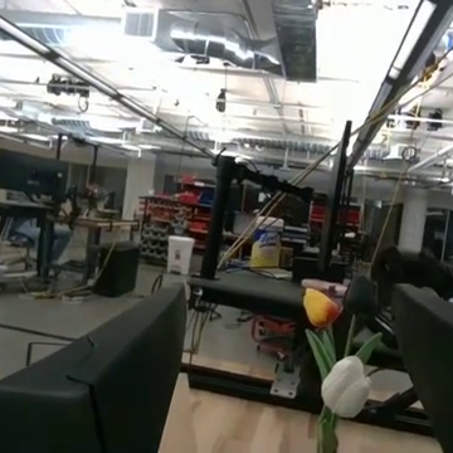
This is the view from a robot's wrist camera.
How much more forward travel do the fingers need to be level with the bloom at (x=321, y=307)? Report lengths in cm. Around 29.7cm to go.
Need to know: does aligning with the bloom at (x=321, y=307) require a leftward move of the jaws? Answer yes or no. no
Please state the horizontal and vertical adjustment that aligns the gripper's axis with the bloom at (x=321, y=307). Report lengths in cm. It's 6.3cm to the right and 17.8cm down.
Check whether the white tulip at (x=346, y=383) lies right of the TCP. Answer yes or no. yes
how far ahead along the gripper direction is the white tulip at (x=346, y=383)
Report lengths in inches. 6.1in from the fingertips.
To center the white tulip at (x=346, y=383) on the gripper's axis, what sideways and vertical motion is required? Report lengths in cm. You'd move 6.0cm to the right and 16.0cm down.
